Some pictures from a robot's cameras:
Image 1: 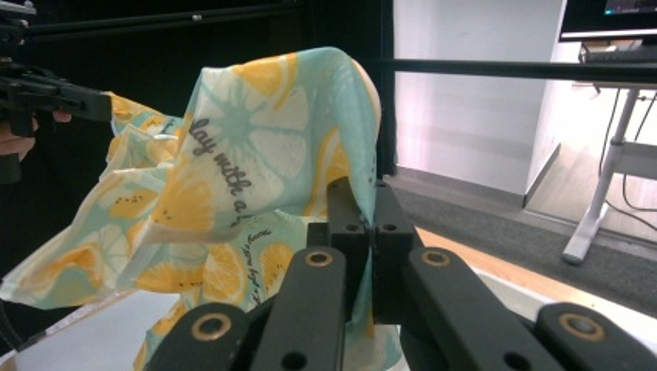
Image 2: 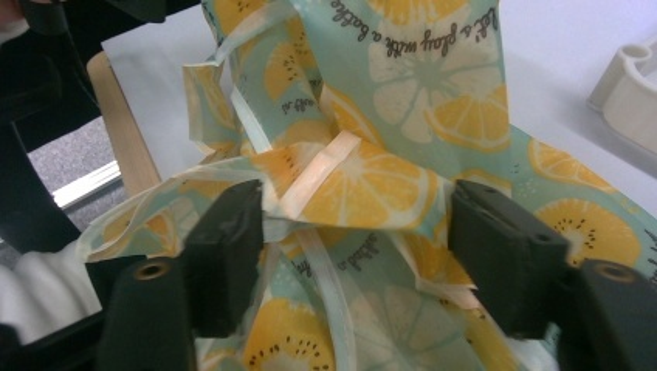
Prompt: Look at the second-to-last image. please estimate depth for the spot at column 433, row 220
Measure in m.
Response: 1.69 metres, roughly.

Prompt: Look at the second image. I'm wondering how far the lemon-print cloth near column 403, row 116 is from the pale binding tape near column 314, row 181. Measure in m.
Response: That's roughly 0.03 metres.

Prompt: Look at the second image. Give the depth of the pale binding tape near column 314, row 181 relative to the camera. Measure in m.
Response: The pale binding tape near column 314, row 181 sits about 0.09 metres away.

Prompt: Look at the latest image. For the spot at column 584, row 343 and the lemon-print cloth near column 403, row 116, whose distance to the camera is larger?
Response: the lemon-print cloth near column 403, row 116

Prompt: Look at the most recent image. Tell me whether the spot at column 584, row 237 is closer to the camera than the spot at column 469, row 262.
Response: no

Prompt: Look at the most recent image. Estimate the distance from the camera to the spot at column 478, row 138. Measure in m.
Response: It's about 0.10 metres away.

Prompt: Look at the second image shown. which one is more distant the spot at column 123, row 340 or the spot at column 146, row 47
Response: The spot at column 146, row 47.

